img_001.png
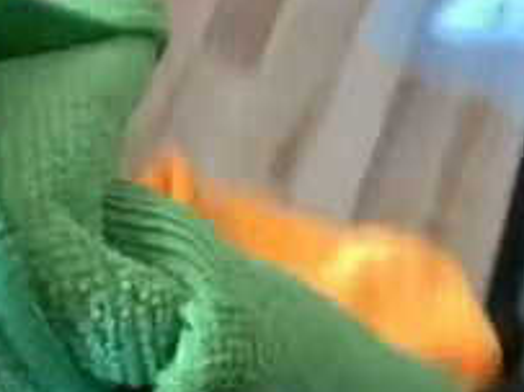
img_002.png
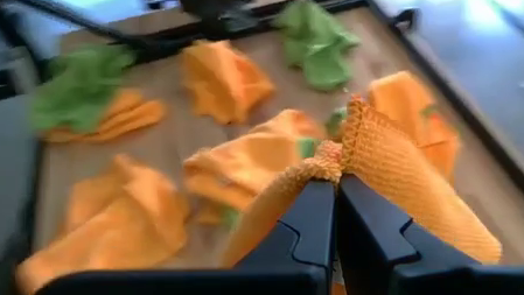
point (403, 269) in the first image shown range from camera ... 49.9 centimeters
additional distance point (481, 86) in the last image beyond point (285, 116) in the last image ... 112.5 centimeters
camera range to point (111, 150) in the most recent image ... 71.1 centimeters
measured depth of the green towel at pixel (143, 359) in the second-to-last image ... 10.0 centimeters
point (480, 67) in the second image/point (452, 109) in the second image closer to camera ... Point (452, 109) in the second image
